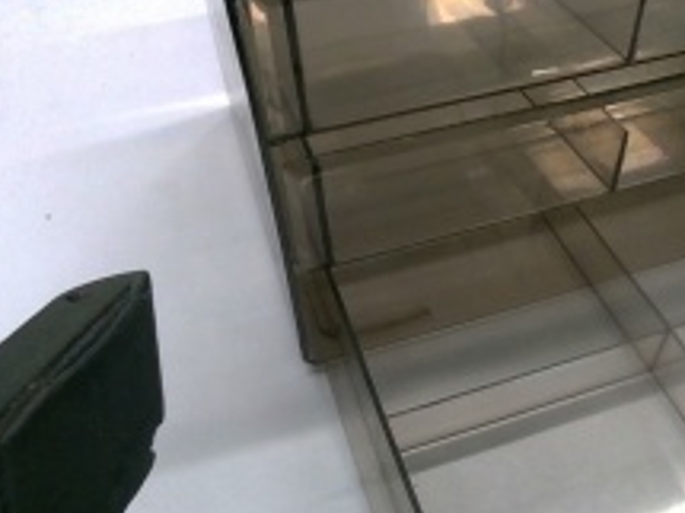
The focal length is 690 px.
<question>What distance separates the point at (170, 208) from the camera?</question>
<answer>About 237 mm from the camera.</answer>
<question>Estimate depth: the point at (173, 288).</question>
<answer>The depth is 212 mm.</answer>
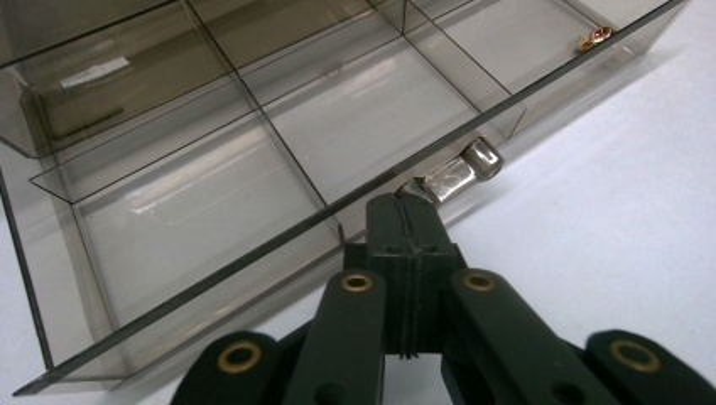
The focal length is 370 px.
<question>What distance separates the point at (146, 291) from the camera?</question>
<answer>About 117 mm from the camera.</answer>
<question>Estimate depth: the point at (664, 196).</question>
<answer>The depth is 123 mm.</answer>
